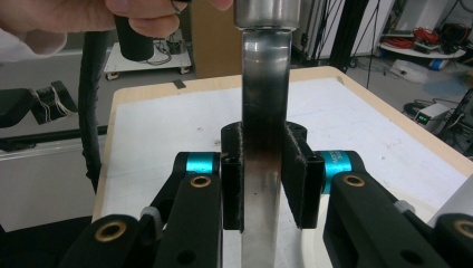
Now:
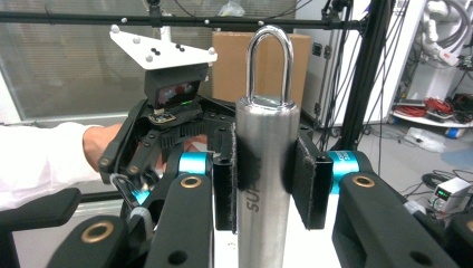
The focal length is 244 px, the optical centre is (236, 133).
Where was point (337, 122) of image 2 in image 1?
[324, 53]
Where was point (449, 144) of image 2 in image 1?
[431, 75]
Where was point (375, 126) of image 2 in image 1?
[361, 59]
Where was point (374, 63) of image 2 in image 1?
out of view
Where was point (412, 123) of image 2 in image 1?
[398, 55]
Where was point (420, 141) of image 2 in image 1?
[404, 73]
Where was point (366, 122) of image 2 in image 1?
[353, 54]
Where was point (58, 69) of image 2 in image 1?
out of view
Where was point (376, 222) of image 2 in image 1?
on the gripper
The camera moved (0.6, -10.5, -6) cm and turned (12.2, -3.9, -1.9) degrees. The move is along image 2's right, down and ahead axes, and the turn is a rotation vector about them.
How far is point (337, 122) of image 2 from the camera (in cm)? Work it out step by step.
In image 1: (324, 53)
Lens distortion: small
Corrected for the turn = (324, 53) rotated by (-12.2, 3.9, 1.9) degrees = (341, 109)
Parallax in y = 109 - 122 = -13 px
Pixels from centre = 109 - 133 = -24 px
Depth = (focal length × move down - pixels from centre × move ahead) / parallax = (244 × (-10.5) - (-24) × (-6)) / (-13) = (-2562 - 144) / (-13) = -2706 / (-13) = 208.2 cm
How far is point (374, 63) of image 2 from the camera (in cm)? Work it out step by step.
In image 1: out of view, so can't triangulate
Depth by eye ≈ 126.4 cm
